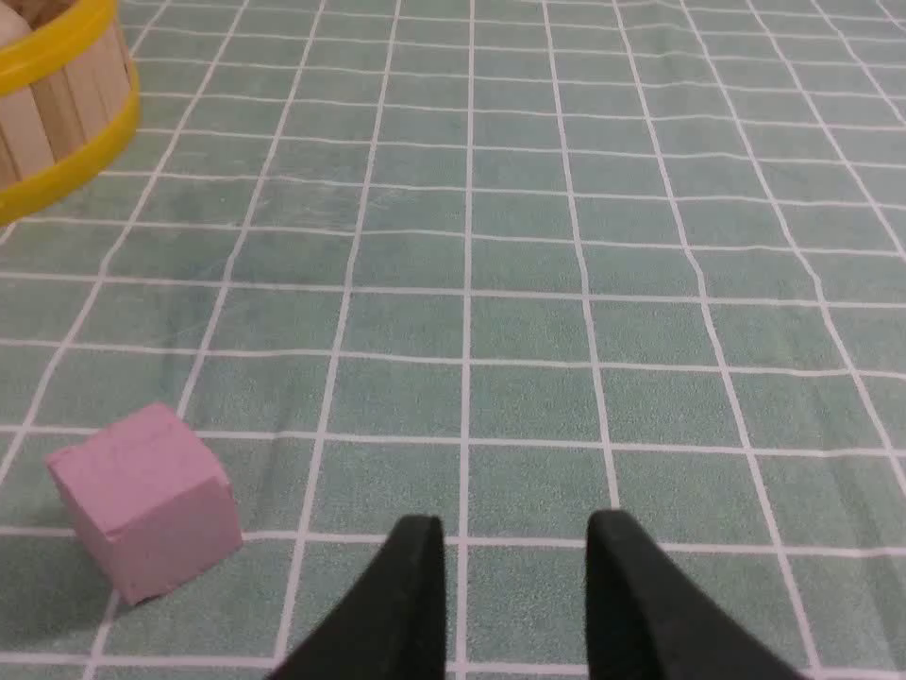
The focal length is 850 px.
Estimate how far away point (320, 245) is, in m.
0.34
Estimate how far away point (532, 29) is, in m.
0.51
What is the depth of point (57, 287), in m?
0.32
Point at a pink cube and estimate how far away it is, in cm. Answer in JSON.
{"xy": [140, 478], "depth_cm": 21.1}
